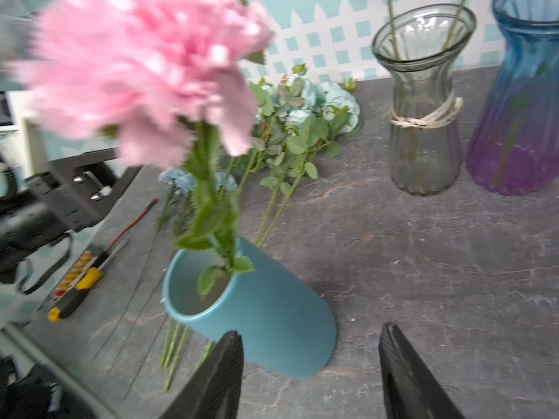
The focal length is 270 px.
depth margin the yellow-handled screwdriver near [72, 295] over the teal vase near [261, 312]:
14.8in
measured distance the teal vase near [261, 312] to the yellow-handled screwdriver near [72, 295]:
22.0in
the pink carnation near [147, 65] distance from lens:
2.9in
